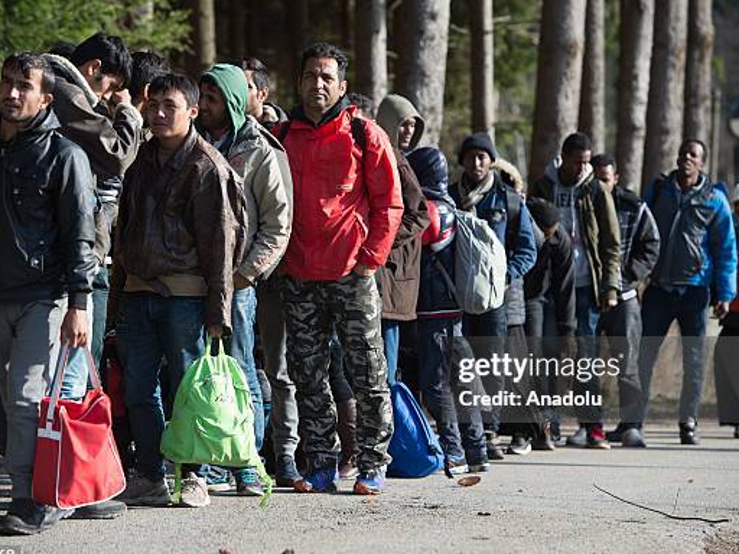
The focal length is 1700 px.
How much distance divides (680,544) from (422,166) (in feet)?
11.9

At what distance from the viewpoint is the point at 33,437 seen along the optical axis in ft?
25.0

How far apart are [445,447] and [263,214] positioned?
2.48m

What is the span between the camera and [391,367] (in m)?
10.2

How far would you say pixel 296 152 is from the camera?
9.20 m

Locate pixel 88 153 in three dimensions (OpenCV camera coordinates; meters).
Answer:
(-1.39, -0.61, 8.38)

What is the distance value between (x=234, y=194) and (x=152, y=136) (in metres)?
0.58

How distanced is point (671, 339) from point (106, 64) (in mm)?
11387

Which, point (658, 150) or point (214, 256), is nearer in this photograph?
point (214, 256)

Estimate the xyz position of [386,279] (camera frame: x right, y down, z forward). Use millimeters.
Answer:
(101, 13, 10313)

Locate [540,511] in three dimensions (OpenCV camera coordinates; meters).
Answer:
(0.90, 1.23, 8.91)

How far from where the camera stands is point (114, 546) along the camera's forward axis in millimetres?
7316

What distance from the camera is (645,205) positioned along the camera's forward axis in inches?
534

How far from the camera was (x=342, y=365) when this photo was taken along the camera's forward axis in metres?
10.1

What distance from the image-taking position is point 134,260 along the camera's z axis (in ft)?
27.4

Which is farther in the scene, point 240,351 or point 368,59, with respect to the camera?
point 368,59

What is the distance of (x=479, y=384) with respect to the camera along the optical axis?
1115 cm

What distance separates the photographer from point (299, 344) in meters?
9.21

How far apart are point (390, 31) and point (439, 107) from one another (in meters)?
11.2

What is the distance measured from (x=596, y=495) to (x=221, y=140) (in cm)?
300

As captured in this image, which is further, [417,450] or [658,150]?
[658,150]

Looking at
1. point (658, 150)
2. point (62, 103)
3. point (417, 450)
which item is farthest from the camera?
point (658, 150)

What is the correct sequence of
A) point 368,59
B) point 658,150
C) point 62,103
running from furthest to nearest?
point 658,150 → point 368,59 → point 62,103
